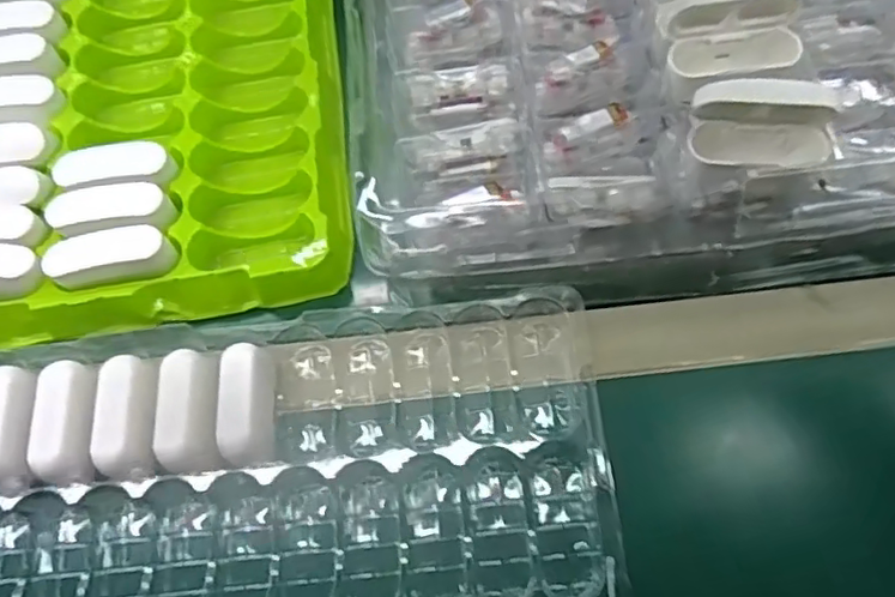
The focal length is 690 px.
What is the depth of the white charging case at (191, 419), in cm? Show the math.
Endpoints: (185, 349), (189, 473)
Actual span: about 6.4 cm
Span in the image = sqrt((189 - 185)^2 + (473 - 349)^2) = 124 px
Distance from the camera = focal length * actual span / span in the image = 690 * 6.4 / 124 = 35.6 cm
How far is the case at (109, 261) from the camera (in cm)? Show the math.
Endpoints: (41, 269), (176, 248)
Actual span: about 7.5 cm
Span in the image = sqrt((176 - 41)^2 + (269 - 248)^2) = 137 px
Distance from the camera = focal length * actual span / span in the image = 690 * 7.5 / 137 = 37.8 cm
